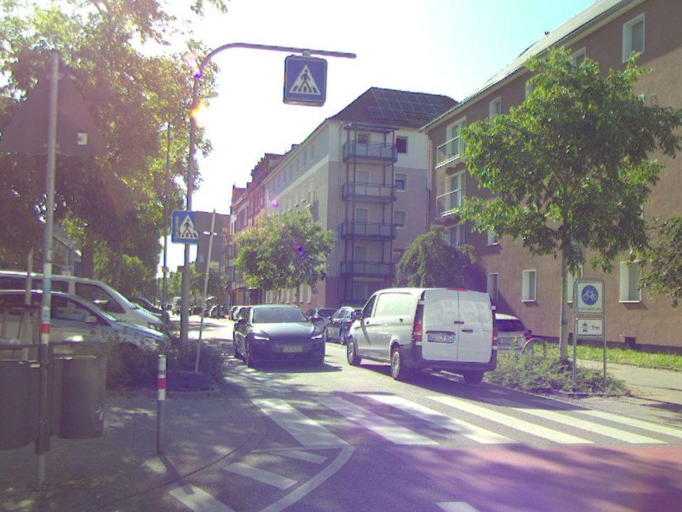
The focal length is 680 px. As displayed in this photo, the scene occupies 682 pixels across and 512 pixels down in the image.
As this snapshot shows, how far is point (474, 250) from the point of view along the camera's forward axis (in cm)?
3539

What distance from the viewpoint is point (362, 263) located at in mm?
50082

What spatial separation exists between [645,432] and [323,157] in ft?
147

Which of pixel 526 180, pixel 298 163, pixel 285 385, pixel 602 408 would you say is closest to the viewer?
pixel 602 408

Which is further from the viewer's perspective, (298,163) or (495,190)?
(298,163)

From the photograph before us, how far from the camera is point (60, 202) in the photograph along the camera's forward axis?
1095 cm

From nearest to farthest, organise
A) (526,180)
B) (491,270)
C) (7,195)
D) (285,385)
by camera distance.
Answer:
(7,195) → (285,385) → (526,180) → (491,270)

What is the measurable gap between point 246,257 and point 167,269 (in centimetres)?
2321

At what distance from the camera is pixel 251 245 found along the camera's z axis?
46610 mm

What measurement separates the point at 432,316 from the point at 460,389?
4.64ft

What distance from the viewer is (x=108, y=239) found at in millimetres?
10804

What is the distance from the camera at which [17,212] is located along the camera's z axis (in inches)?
376

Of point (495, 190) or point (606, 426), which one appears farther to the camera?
point (495, 190)

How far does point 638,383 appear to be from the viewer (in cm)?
1402

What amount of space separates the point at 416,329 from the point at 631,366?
302 inches

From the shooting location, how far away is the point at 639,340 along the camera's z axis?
2369 centimetres

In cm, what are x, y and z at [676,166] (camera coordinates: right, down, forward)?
(1086, -274, 2233)

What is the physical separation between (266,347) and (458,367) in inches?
215

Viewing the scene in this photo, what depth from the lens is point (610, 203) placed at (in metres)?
14.9

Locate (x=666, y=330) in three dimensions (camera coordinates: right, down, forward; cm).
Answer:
(1067, 237, 2238)

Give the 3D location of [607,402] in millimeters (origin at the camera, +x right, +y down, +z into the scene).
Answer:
(4538, 2403, 11554)

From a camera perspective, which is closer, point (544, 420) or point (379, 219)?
point (544, 420)

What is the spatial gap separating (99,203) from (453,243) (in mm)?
24213
